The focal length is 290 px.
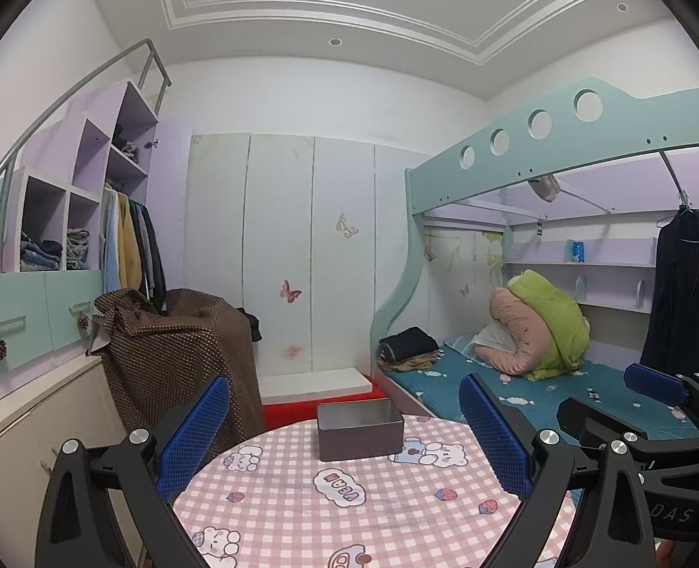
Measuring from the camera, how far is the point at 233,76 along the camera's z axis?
1.490m

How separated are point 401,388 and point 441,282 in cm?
87.7

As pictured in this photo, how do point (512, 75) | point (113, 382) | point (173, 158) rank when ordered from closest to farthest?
point (113, 382) → point (173, 158) → point (512, 75)

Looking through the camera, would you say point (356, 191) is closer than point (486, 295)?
Yes

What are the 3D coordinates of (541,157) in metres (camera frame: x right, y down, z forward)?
(0.702, -0.473, 0.807)

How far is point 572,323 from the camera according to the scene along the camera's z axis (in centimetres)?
124.5

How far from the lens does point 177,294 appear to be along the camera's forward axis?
1.324 metres

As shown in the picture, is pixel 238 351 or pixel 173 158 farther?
pixel 173 158

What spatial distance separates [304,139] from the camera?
1665 mm

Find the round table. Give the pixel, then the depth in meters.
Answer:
(298, 519), 0.279 meters

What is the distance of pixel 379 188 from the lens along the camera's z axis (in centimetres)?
181.7

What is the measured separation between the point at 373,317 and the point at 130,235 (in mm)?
1474

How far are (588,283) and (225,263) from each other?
2.252m

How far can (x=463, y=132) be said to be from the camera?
81.74 inches

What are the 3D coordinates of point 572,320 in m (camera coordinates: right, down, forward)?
(1.262, 0.191, 1.255)

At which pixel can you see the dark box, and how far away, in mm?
(360, 431), 421 mm

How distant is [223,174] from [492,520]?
1862 mm

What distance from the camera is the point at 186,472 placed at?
6.7cm

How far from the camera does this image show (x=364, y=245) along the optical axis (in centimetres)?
180.4
